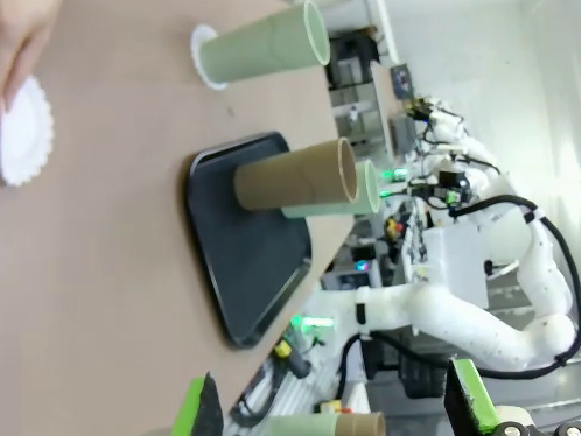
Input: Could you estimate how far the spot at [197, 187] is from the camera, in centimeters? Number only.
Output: 50.6
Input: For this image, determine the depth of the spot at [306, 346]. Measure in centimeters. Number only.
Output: 104.2
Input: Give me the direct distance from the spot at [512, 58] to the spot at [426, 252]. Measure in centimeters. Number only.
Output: 305.8
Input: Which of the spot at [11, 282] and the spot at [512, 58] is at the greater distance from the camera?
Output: spot at [512, 58]
